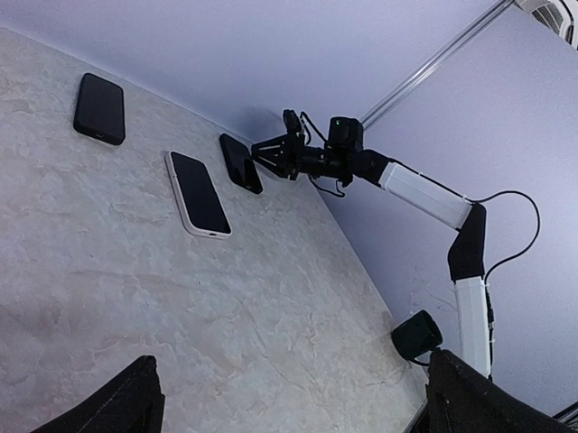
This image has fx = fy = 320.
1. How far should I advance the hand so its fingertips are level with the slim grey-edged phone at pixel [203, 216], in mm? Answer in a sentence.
For the fingertips to be even with the slim grey-edged phone at pixel [203, 216], the arm must advance 305 mm.
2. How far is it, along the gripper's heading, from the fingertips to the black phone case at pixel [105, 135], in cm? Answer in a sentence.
The remaining forward travel before the fingers are even with the black phone case at pixel [105, 135] is 30.1 cm.
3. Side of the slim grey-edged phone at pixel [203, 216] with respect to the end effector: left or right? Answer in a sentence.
Relative to the gripper, the slim grey-edged phone at pixel [203, 216] is on the left.
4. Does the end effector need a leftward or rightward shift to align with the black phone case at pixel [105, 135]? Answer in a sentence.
Relative to the end effector, the black phone case at pixel [105, 135] falls on the left.
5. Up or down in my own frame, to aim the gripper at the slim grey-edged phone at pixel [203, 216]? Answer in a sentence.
In the gripper's own frame, the vertical direction toward the slim grey-edged phone at pixel [203, 216] is down.
